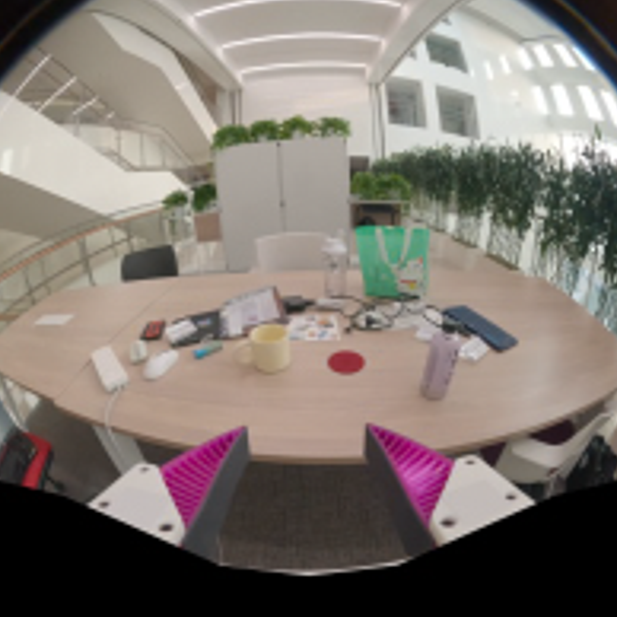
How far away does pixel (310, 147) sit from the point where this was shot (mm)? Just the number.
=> 2863
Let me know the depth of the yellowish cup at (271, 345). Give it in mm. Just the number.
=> 613
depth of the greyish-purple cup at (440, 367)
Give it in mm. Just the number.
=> 488
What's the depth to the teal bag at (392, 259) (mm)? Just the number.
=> 943
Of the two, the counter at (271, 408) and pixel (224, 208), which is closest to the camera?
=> counter at (271, 408)
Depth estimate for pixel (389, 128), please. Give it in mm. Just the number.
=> 5662
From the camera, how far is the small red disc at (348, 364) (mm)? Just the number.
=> 663
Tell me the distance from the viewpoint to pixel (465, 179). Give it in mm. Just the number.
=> 3181
